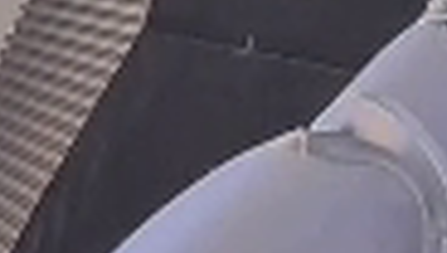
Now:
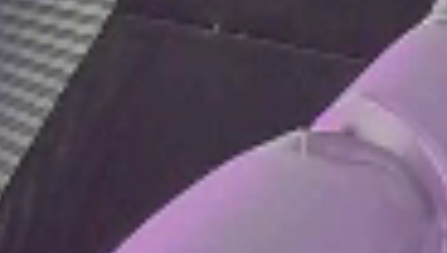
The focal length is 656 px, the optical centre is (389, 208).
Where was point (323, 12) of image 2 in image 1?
[352, 32]
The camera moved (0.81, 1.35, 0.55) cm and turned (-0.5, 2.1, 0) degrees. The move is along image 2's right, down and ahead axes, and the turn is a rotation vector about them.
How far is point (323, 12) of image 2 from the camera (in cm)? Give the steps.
In image 1: (352, 32)
Lens distortion: too large to triangulate
Depth by eye ≈ 92.5 cm
